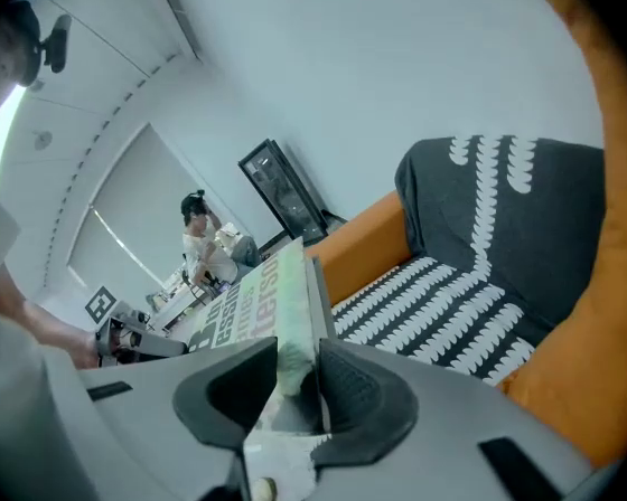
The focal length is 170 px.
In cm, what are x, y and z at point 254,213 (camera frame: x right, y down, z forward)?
(-76.7, -49.9, 212.7)

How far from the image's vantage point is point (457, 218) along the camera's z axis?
1.084 feet

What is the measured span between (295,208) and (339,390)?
1.609m

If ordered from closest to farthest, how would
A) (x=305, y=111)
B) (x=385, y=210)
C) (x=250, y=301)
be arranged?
1. (x=250, y=301)
2. (x=385, y=210)
3. (x=305, y=111)

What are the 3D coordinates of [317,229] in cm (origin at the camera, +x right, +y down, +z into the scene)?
(3.9, -20.6, 166.9)

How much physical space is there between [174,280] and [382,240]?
3148 mm

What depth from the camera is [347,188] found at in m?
1.032

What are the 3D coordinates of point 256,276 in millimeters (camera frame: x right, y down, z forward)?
(-58, 27, 166)

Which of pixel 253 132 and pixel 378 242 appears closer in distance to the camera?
pixel 378 242

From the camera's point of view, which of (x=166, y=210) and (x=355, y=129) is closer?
(x=355, y=129)

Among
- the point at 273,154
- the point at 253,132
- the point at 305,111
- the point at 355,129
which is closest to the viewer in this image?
the point at 355,129

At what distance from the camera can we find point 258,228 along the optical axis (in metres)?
2.218

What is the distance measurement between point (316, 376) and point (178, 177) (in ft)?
8.726

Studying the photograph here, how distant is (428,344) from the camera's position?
27.7cm

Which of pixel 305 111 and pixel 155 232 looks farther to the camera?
pixel 155 232

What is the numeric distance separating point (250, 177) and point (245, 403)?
1724 millimetres

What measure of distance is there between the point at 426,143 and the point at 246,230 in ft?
7.227

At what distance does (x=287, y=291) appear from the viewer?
136 mm

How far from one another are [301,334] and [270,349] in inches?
0.97

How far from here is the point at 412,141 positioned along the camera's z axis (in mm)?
420

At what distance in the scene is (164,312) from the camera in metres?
2.331

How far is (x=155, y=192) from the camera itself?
1.744 meters

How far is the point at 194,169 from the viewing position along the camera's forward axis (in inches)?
70.36
